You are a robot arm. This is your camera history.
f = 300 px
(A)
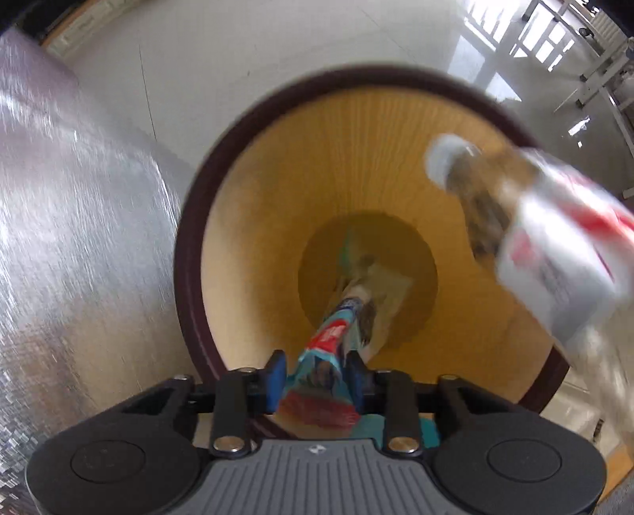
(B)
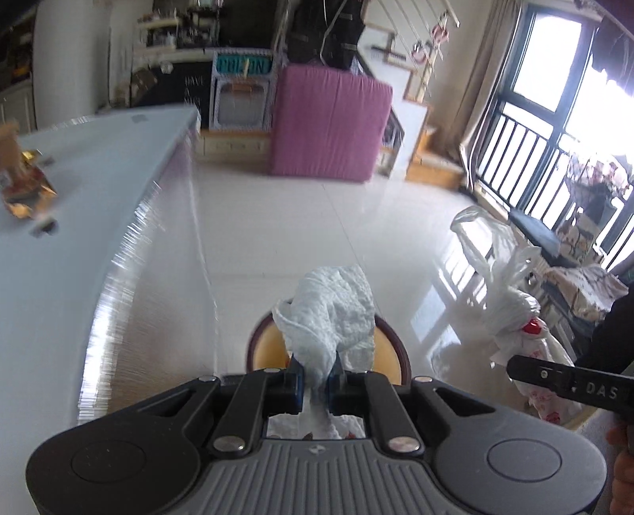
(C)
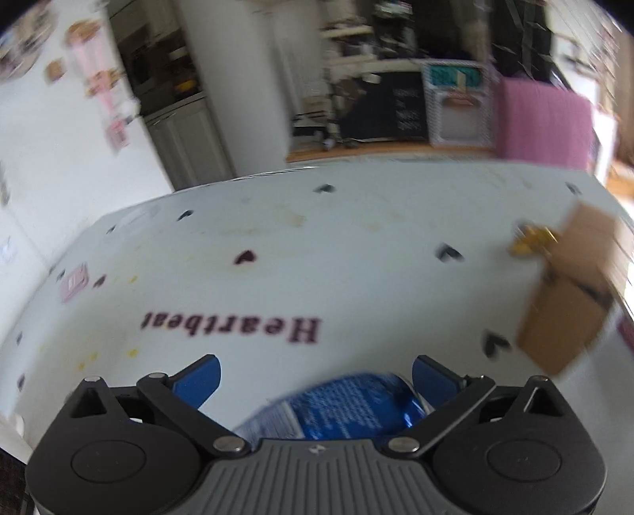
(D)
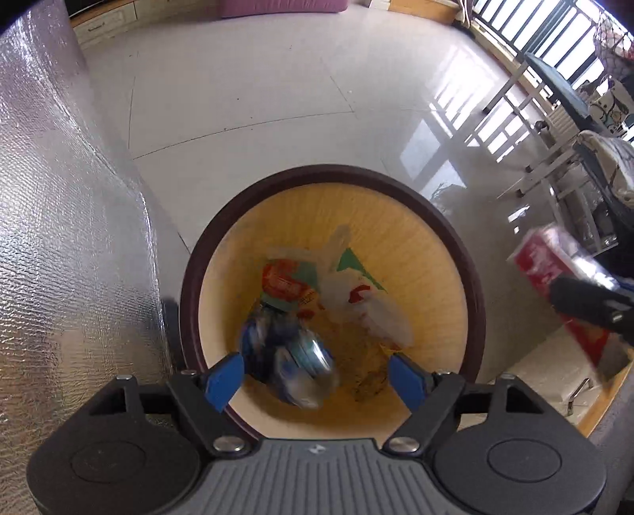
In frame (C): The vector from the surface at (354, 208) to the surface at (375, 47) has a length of 175.4 cm.
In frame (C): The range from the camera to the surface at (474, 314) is 23.1 cm.
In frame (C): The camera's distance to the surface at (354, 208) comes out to 38.2 cm.
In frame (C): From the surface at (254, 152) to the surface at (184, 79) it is 86.2 cm.
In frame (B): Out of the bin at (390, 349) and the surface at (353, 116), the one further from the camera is the surface at (353, 116).
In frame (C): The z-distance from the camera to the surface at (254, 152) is 194.8 cm.
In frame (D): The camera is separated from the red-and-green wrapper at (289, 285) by 30.3 cm.
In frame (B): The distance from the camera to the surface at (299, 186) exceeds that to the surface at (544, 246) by 69.6 cm.
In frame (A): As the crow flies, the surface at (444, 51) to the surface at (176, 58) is 81.3 cm.
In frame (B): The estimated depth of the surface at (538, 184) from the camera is 175.8 cm.
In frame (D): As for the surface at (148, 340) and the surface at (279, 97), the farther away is the surface at (279, 97).
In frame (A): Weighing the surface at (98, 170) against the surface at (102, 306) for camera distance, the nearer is the surface at (102, 306).
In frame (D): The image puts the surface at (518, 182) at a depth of 100.6 cm.
